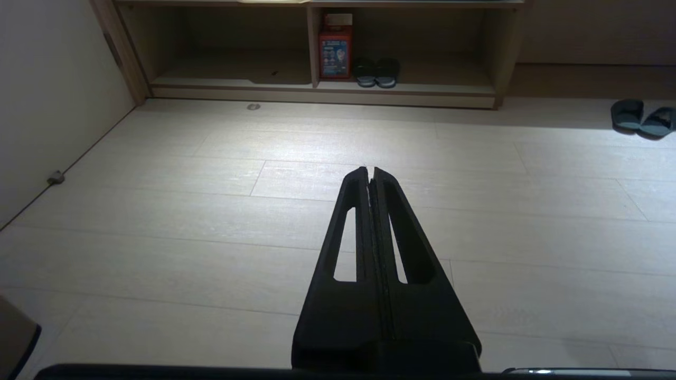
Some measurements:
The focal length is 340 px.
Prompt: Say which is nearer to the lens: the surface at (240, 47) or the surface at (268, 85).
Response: The surface at (268, 85).

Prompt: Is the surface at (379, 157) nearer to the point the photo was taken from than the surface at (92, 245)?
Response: Nope.

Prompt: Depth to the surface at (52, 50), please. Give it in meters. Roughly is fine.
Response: 1.1 metres.

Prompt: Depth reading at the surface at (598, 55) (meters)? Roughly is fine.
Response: 1.8 metres.

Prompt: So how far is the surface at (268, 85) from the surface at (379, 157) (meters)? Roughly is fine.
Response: 0.7 metres.

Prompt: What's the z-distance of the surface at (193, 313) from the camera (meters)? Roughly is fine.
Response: 0.8 metres.

